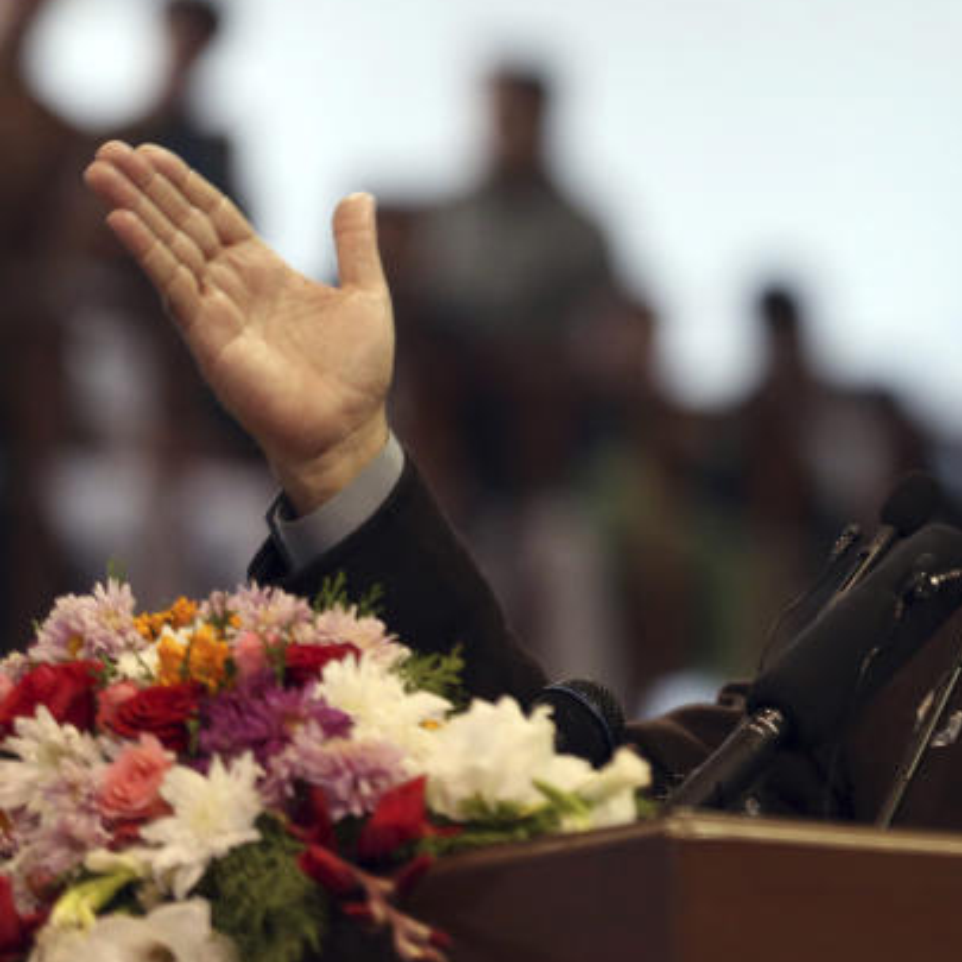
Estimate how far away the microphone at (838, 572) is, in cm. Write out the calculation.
Edge pixels: (761, 652), (942, 494)
Physical size parallel to the image plane ≈ 19.2 cm
Apparent size = √((942 − 761)² + (652 − 494)²) = 240 px
Focal length ≈ 6310 px
Depth = focal length × physical size / apparent size = 6310 × 19.2 / 240 = 504.8 cm
